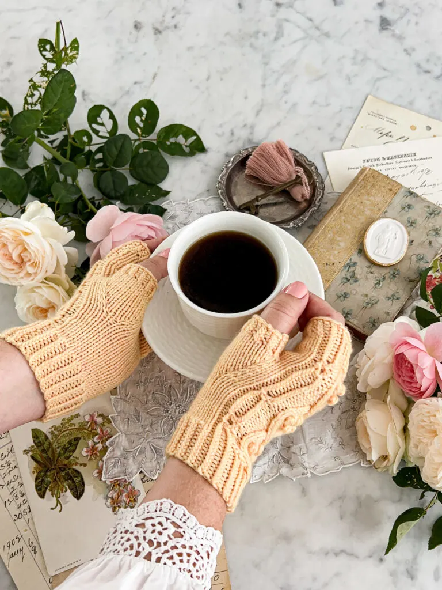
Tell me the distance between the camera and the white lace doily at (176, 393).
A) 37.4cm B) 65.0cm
B
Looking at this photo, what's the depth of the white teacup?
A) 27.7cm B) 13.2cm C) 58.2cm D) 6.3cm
C
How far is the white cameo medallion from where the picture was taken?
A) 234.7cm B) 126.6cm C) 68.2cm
C
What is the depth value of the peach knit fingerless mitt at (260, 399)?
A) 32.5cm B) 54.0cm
B
